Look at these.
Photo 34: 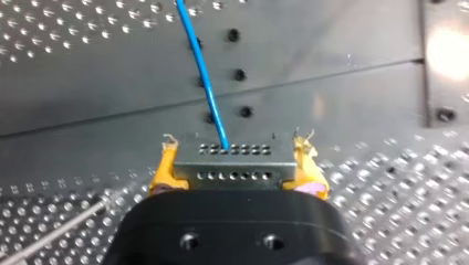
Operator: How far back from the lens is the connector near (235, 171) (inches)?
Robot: 4.6 inches
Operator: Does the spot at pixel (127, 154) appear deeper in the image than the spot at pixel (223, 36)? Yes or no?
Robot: yes
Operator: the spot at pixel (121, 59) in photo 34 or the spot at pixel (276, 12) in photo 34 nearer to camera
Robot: the spot at pixel (276, 12) in photo 34
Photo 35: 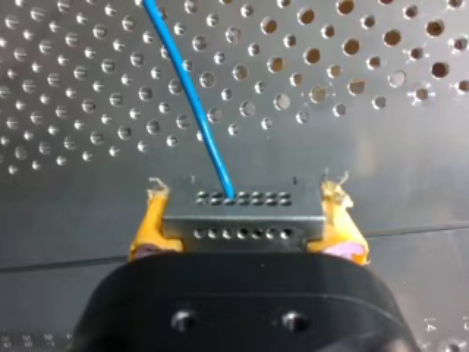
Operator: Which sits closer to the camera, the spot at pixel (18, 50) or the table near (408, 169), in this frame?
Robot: the table near (408, 169)
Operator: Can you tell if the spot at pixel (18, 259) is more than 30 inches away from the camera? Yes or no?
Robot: no
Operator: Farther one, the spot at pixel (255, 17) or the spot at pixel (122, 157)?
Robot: the spot at pixel (122, 157)
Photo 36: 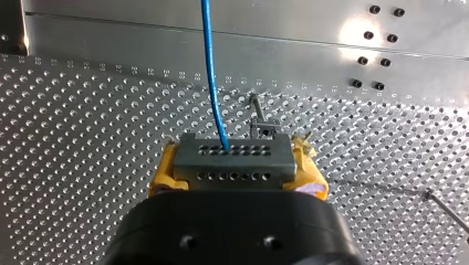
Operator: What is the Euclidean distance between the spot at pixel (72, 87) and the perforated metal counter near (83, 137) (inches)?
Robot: 2.6 inches
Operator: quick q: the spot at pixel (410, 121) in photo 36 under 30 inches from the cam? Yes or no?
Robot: yes
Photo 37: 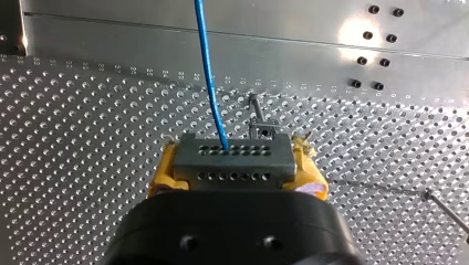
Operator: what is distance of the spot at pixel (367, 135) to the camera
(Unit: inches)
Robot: 18.0 inches
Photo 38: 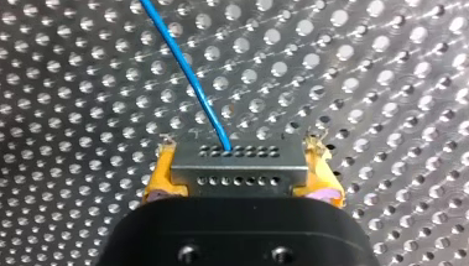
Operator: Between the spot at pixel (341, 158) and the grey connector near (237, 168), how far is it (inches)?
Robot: 5.5 inches
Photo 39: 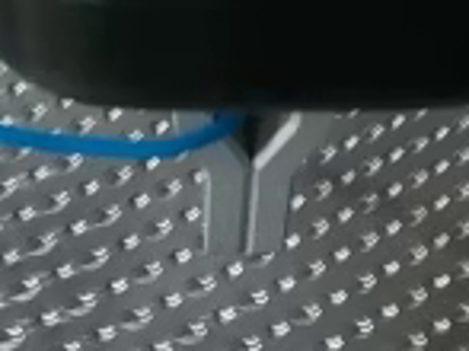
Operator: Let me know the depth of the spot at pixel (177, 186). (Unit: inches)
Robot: 14.9 inches
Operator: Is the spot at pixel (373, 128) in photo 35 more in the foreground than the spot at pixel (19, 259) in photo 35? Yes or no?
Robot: yes
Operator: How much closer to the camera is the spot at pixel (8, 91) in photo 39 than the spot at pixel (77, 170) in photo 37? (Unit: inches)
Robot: 3.1 inches
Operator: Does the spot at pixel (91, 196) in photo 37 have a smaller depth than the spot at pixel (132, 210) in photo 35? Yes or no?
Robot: no
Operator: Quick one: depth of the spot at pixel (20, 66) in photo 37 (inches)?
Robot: 16.3 inches
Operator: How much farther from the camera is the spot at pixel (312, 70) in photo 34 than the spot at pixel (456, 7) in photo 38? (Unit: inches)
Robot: 2.1 inches
